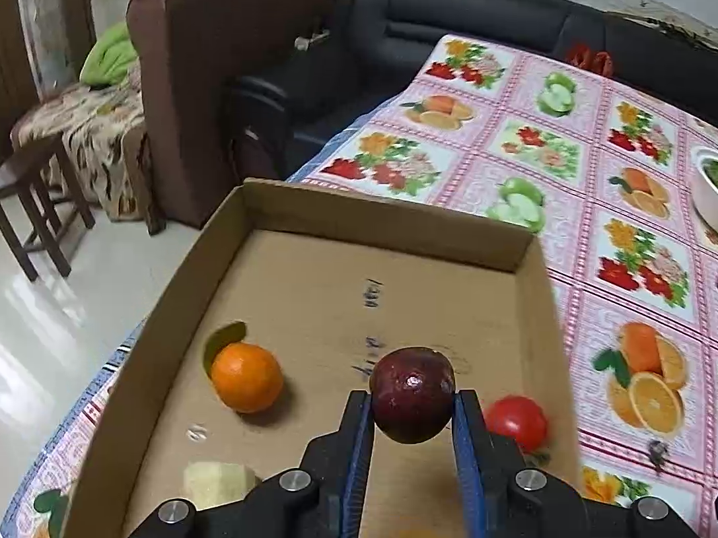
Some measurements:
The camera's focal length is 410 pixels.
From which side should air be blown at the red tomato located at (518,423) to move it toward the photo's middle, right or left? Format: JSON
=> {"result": "right"}
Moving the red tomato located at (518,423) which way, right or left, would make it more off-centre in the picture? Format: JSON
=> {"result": "right"}
